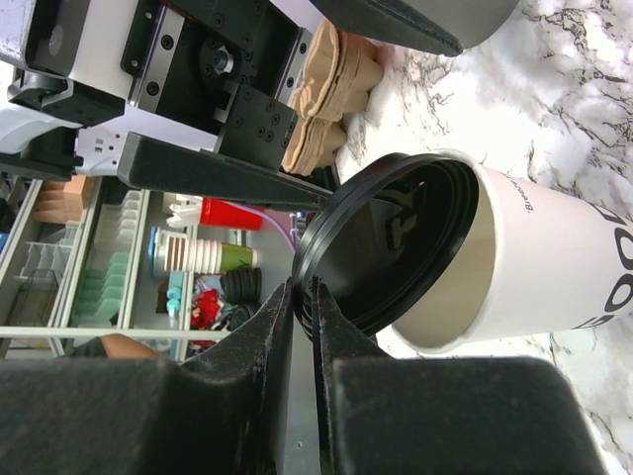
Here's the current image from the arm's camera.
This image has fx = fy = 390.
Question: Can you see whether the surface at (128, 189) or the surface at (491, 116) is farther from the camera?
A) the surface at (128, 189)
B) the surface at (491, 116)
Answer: A

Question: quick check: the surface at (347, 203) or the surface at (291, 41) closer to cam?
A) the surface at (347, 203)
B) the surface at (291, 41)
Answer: A

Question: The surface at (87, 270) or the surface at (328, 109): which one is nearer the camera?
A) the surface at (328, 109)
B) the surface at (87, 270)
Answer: A

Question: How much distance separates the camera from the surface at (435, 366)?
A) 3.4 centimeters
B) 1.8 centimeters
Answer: A

